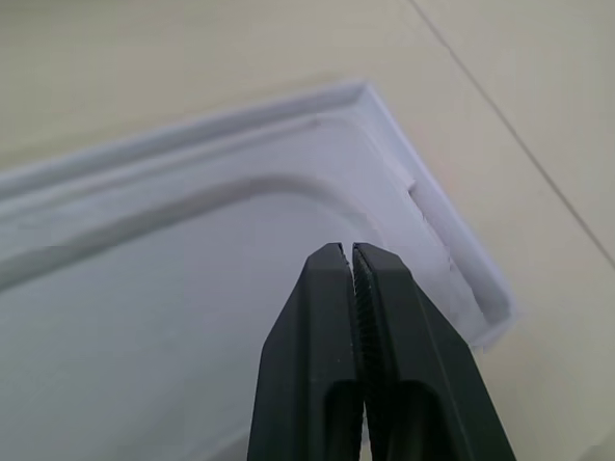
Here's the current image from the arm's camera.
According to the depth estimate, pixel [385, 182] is 5.8 in from the camera.
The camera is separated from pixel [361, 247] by 3.5 in.
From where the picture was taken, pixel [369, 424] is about 2.5 in away.
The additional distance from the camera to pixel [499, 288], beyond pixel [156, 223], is 1.0 in.
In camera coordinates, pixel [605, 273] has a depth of 7.0 in.
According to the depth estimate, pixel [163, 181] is 4.8 in from the camera.
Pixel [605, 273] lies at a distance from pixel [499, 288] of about 3.0 in.
